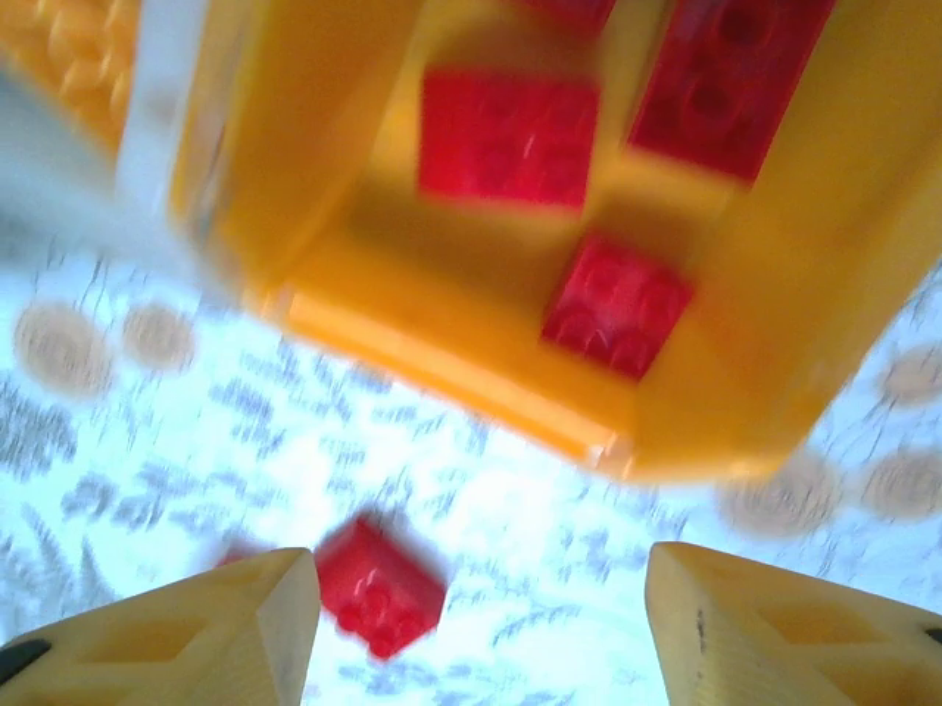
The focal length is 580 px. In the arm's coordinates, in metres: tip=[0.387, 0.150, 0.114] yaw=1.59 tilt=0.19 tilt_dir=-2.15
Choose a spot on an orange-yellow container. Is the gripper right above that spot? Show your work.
Orange-yellow container: at (430, 287)
Going straight down, the gripper lands at: (514, 414)
Offset right in the picture ≈ -0.027 m
Offset up in the picture ≈ 0.027 m
Picture right, in the arm's axes = (cos(yaw), sin(yaw)) = (cos(1.59), sin(1.59)) = (-0.019, 1.000)
Picture up, in the arm's axes = (-sin(yaw), cos(yaw)) = (-1.000, -0.019)
Move = offset right × picture right + offset up × picture up = -0.027 × (-0.019, 1.000) + 0.027 × (-1.000, -0.019) = (-0.026, -0.028) m
New position = tip + move = (0.387, 0.150) + (-0.026, -0.028) = (0.361, 0.122) m
Length of the move = √((-0.026)² + (-0.028)²) = 0.038 m
Lined up (within 0.02 m)? 0.038 ≥ 0.02, so no
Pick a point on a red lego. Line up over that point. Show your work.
Red lego: at (733, 55)
Going straight down, the gripper lands at: (514, 414)
Offset right in the picture ≈ 0.048 m
Offset up in the picture ≈ 0.084 m
Picture right, in the arm's axes = (cos(yaw), sin(yaw)) = (cos(1.59), sin(1.59)) = (-0.019, 1.000)
Picture up, in the arm's axes = (-sin(yaw), cos(yaw)) = (-1.000, -0.019)
Move = offset right × picture right + offset up × picture up = 0.048 × (-0.019, 1.000) + 0.084 × (-1.000, -0.019) = (-0.085, 0.046) m
New position = tip + move = (0.387, 0.150) + (-0.085, 0.046) = (0.302, 0.196) m
Length of the move = √((-0.085)² + 0.046²) = 0.097 m
Already lined up (within 0.02 m)? 0.097 ≥ 0.02, so no
